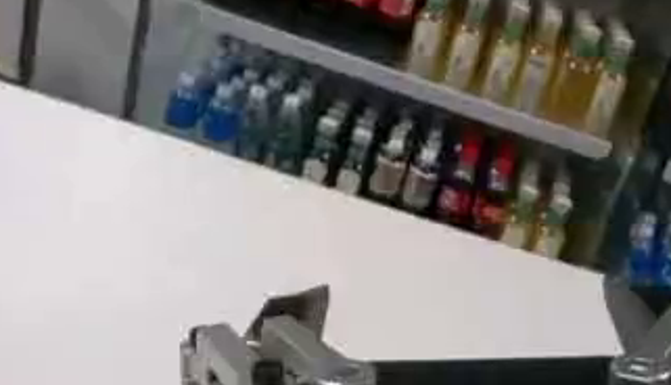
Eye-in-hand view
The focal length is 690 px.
The camera is separated from pixel <442, 55> by 1.33 m.
The estimated distance from pixel <550, 13> to pixel <458, 132> is 0.35 m.
The actual distance between pixel <442, 55> and pixel <488, 147> is close to 0.25 m.
Pixel <550, 13> is at a depth of 1.28 m.
The distance from the camera to pixel <488, 147> exceeds that to pixel <659, 24> by 0.26 m.
A string stretched from pixel <272, 57> to pixel <659, 24> would measure 0.86 m.
